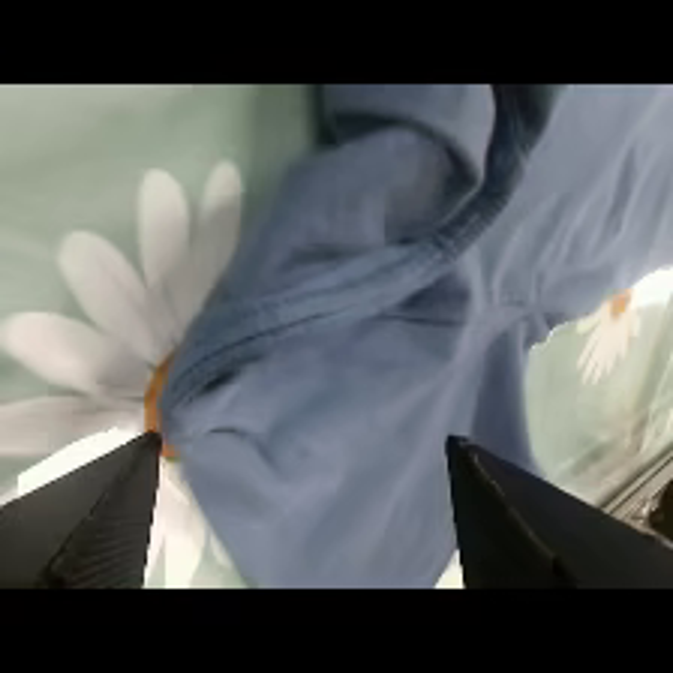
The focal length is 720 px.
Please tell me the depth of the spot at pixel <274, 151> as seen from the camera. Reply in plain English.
Measured from the camera, the spot at pixel <274, 151> is 0.187 meters away.
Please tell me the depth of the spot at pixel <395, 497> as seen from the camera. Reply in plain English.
Measured from the camera, the spot at pixel <395, 497> is 0.290 meters away.
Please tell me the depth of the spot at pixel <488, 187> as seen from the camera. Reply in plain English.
Measured from the camera, the spot at pixel <488, 187> is 0.215 meters away.
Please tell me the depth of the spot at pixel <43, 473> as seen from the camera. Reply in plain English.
Measured from the camera, the spot at pixel <43, 473> is 0.165 meters away.
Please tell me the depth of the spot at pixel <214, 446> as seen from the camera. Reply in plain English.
Measured from the camera, the spot at pixel <214, 446> is 0.202 meters away.
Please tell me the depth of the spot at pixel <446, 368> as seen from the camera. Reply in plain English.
Measured from the camera, the spot at pixel <446, 368> is 0.278 meters away.
